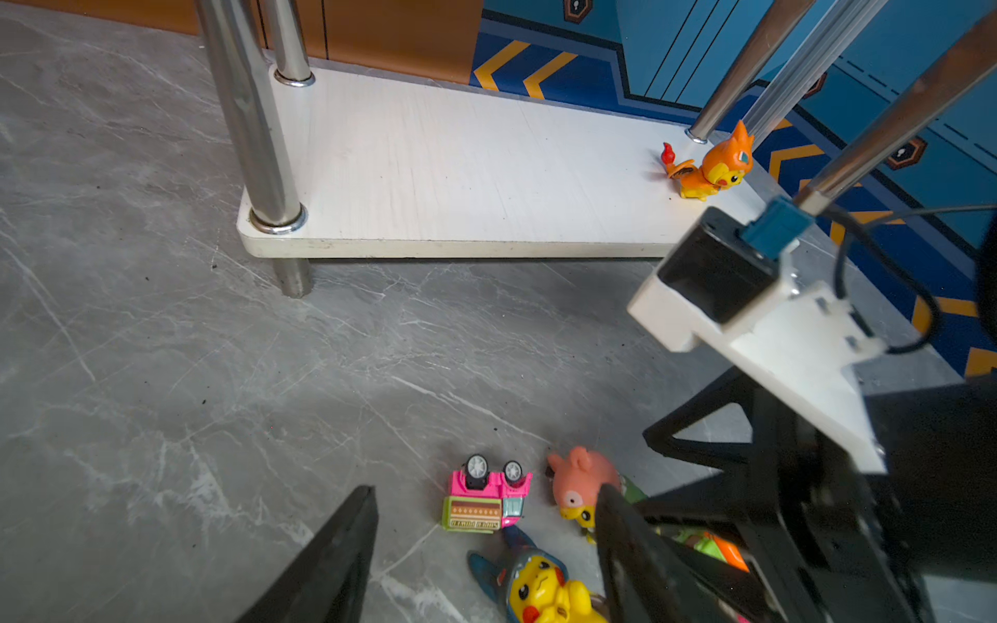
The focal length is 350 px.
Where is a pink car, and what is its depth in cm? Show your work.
Location: (483, 504)
Endpoints: (450, 490), (524, 503)
Span in pixels = sqrt((524 - 450)^2 + (503 - 490)^2) = 75 px
True span ≈ 4.2 cm
Distance from the camera = focal length * true span / span in pixels = 350 * 4.2 / 75 = 19.6 cm
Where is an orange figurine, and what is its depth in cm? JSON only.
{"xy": [728, 161], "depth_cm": 30.7}
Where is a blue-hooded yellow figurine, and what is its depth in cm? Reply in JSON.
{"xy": [527, 585], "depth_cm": 16.9}
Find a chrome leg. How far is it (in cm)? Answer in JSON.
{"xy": [292, 269], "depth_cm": 23.5}
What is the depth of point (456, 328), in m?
0.279
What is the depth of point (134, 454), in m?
0.186
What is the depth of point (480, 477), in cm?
19.5
